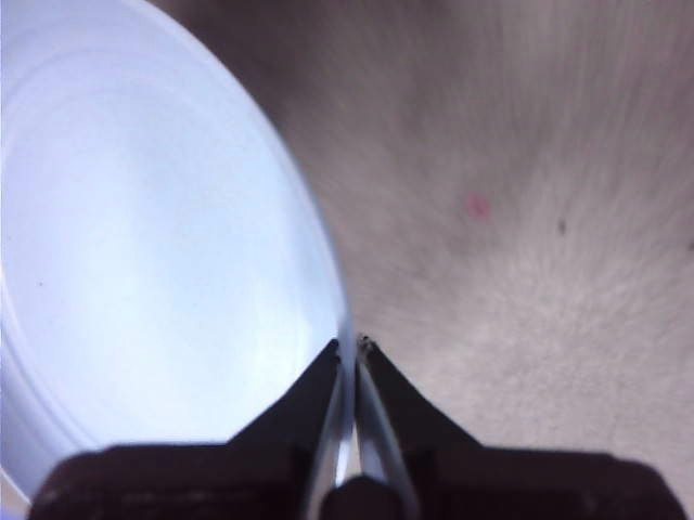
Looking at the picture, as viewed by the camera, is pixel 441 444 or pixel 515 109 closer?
pixel 441 444

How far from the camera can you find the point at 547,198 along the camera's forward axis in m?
0.218

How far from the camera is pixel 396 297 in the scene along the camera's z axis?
243 millimetres

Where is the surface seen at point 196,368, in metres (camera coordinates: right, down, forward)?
(-0.059, 0.041, 0.182)

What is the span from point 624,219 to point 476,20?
0.107 metres

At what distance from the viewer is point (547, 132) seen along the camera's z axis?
21.4cm

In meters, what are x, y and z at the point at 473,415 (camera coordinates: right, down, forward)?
(0.058, 0.078, 0.244)

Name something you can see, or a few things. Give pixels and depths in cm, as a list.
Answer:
- blurred tabletop (522, 195): 22.1 cm
- blue plate (152, 238): 17.6 cm

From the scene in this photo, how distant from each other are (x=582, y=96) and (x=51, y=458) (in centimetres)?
26.7

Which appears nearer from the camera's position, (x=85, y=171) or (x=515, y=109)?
(x=85, y=171)

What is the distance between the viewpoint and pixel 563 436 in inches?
9.22

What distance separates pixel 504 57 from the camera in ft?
0.697

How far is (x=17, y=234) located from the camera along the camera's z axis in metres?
0.191

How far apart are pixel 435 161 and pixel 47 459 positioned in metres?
0.209

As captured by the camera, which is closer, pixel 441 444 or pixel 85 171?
pixel 441 444

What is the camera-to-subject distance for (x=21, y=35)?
16.1 cm

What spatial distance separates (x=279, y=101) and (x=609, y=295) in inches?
7.05

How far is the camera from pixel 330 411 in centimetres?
9.2
